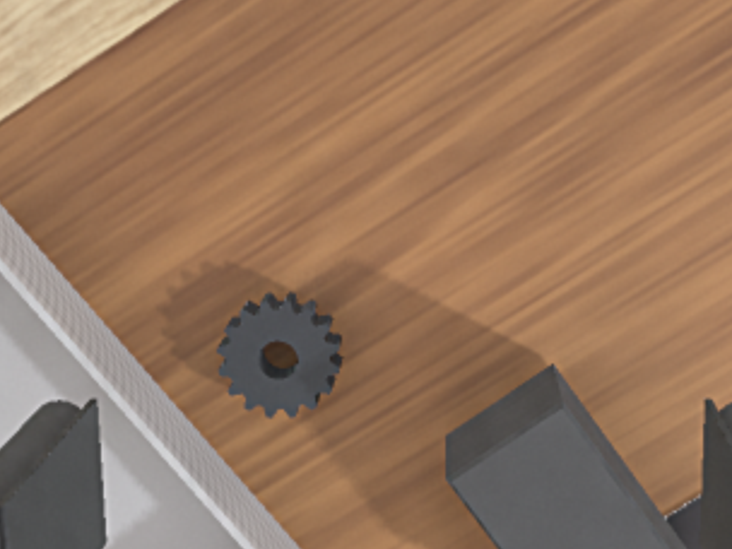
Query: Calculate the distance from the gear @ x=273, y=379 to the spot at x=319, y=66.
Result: approx. 98 millimeters
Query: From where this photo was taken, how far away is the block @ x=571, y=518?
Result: approx. 368 millimeters
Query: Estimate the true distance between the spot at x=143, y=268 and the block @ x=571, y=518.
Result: approx. 154 millimeters
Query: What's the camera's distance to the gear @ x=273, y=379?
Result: approx. 394 millimeters
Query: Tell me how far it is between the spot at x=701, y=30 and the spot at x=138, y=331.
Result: approx. 200 millimeters
